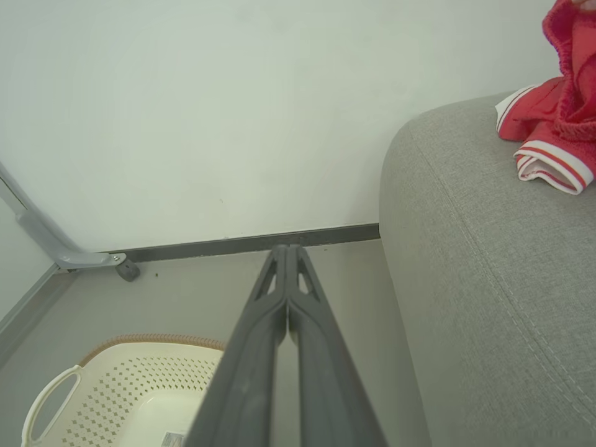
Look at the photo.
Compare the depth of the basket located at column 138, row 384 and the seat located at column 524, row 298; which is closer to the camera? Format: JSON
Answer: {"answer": "seat"}
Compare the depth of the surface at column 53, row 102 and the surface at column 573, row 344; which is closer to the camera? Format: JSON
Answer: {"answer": "surface at column 573, row 344"}
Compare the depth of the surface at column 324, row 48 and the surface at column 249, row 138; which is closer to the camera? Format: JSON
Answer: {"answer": "surface at column 324, row 48"}
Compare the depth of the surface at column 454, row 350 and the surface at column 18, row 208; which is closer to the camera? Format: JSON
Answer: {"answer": "surface at column 454, row 350"}
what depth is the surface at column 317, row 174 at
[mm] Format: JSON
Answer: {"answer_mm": 671}
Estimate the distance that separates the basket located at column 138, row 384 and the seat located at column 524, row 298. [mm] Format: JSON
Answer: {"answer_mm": 598}
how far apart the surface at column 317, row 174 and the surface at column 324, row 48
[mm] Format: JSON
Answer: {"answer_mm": 235}
